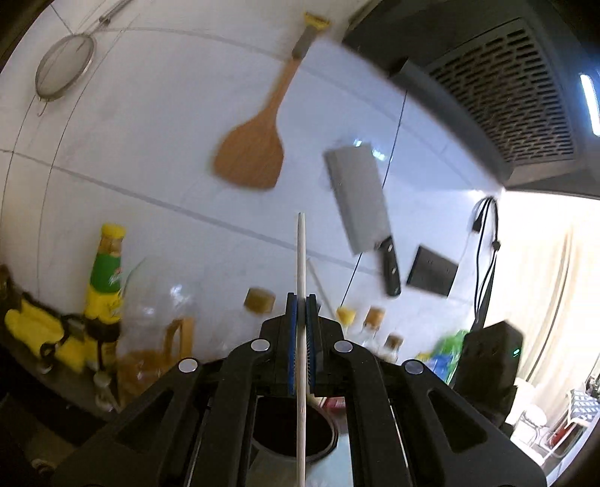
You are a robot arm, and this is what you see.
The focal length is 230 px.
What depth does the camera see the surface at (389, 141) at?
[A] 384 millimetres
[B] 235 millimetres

A

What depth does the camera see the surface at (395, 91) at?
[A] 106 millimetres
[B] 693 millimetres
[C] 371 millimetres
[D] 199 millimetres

C

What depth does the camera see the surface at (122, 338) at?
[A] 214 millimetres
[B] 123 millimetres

A

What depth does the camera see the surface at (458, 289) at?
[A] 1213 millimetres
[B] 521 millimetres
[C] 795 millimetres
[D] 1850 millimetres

B

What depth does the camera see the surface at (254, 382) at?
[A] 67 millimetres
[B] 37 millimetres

A

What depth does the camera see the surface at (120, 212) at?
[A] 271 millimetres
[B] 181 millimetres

A

